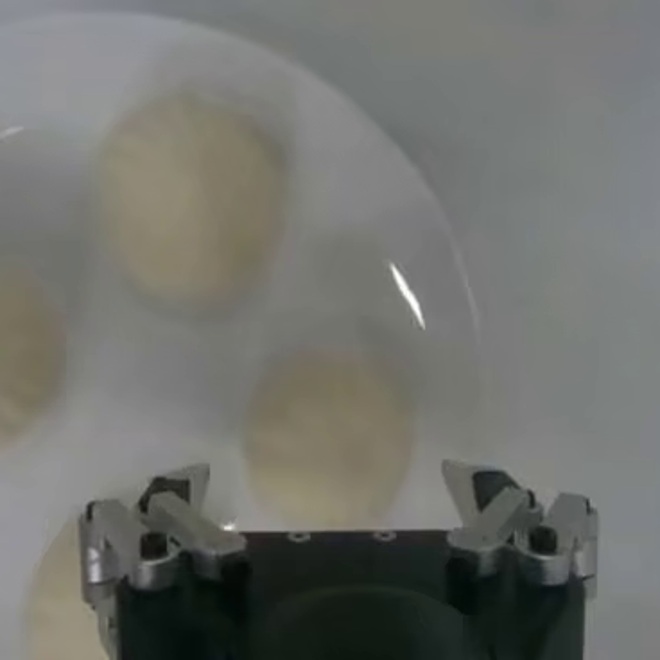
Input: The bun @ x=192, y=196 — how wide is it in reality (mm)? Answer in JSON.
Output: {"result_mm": 79}
